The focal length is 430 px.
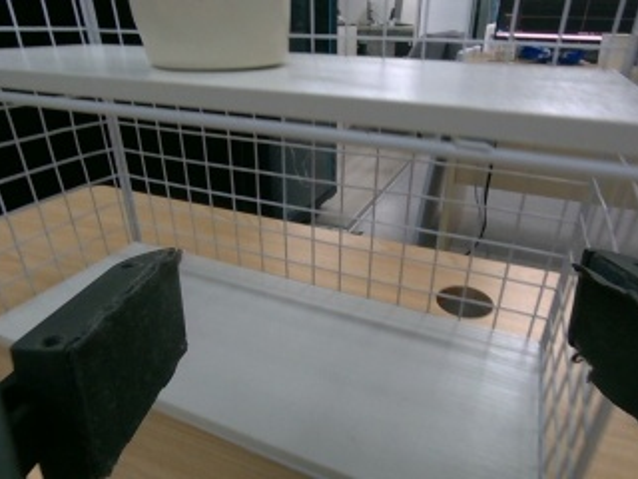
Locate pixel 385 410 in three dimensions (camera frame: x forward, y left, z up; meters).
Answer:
(0.280, -0.044, -0.111)

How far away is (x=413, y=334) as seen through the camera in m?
0.344

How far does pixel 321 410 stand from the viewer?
28.2 cm

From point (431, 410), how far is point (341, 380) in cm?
6.4

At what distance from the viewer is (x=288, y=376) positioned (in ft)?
1.012

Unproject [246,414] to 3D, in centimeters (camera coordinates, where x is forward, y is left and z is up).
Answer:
(28.1, 4.7, -11.3)

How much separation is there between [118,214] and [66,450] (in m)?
0.565

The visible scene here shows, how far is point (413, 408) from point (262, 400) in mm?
101

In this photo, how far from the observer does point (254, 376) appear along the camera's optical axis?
1.015 ft

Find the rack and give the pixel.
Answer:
[477,110]

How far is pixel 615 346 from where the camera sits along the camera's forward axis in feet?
0.251

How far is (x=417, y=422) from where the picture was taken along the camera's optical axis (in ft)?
0.889

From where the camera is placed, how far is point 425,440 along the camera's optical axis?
25.9 cm

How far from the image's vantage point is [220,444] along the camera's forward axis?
0.271 meters

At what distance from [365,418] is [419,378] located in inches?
2.06
